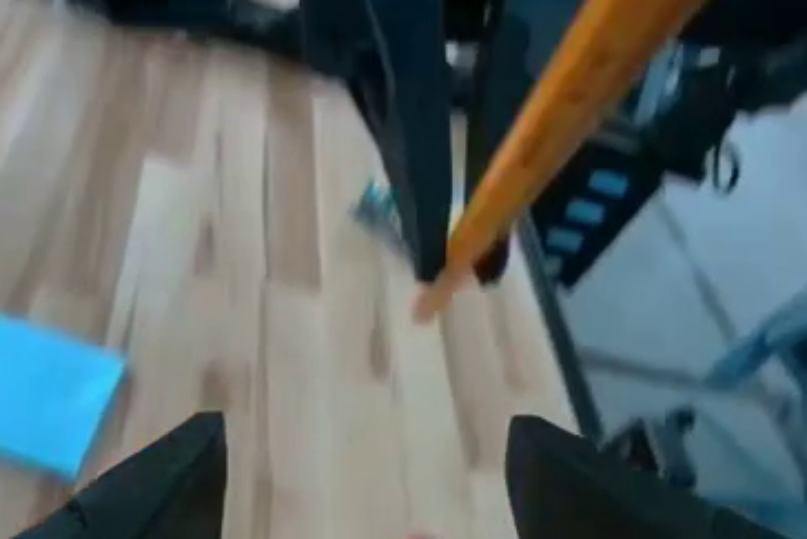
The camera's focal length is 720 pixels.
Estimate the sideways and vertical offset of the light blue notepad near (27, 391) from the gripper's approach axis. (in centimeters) 15.9 cm left; 10.2 cm down.
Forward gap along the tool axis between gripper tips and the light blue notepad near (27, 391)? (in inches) 9.4 in.
